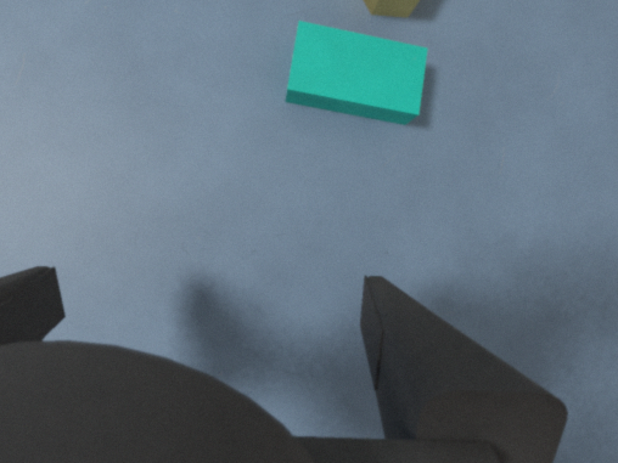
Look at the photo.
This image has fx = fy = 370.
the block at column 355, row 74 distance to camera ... 6.3 inches.
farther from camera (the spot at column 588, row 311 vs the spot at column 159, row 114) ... The spot at column 588, row 311.
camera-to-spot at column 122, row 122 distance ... 6.3 inches.
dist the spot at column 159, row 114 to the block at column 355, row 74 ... 3.5 inches.
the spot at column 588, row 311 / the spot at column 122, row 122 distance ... 9.4 inches.
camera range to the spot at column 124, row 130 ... 6.3 inches.
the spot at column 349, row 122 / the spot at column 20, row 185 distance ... 5.8 inches.
